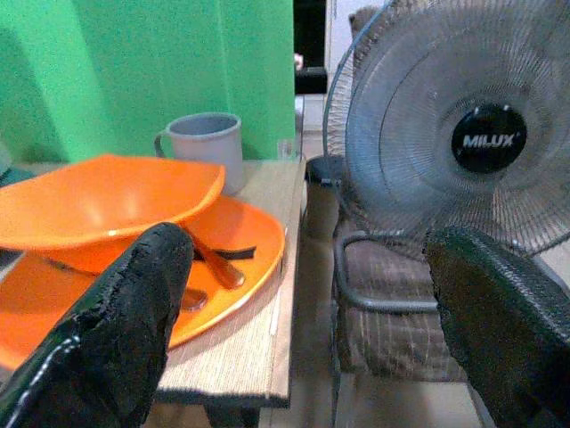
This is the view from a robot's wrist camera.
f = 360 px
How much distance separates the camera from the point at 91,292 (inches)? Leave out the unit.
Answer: 2.5
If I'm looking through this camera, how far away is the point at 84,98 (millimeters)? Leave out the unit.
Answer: 505
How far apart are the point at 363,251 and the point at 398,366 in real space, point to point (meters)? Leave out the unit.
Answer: 0.175
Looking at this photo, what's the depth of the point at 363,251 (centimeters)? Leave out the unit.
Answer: 57.8
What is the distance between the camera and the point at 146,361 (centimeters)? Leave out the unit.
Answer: 7.0
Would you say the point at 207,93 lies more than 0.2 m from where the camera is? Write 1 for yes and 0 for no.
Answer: 1
